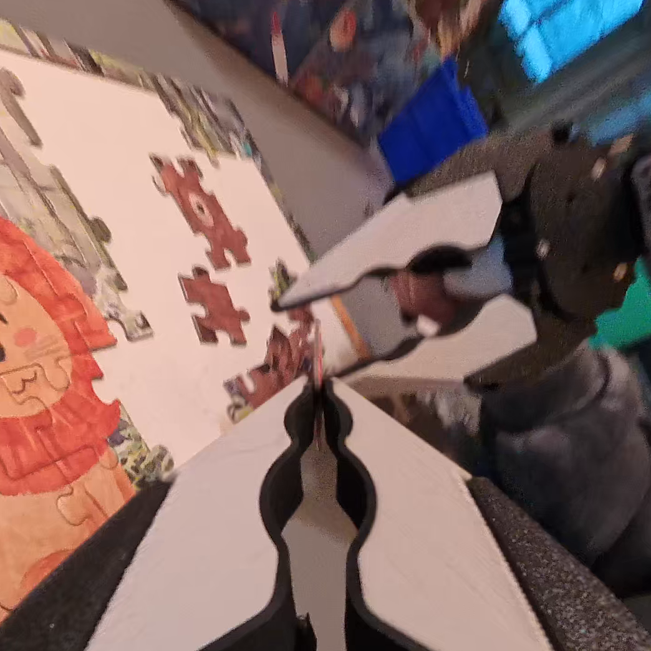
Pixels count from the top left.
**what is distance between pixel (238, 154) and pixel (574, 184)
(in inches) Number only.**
8.4

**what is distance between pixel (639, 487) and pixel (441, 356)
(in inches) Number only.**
12.1

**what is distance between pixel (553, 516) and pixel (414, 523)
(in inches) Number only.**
14.9

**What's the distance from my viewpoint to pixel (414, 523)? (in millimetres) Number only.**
80

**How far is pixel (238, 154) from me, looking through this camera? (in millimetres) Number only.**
356

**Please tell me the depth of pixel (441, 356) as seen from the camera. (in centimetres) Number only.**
20.2

